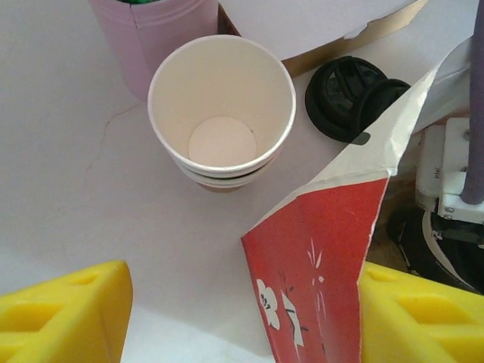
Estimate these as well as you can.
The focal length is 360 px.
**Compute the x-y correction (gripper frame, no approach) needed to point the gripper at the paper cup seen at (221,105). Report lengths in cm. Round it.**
left by 1; down by 3

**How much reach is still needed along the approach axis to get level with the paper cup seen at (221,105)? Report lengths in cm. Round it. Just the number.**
21

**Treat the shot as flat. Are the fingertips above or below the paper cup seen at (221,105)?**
below

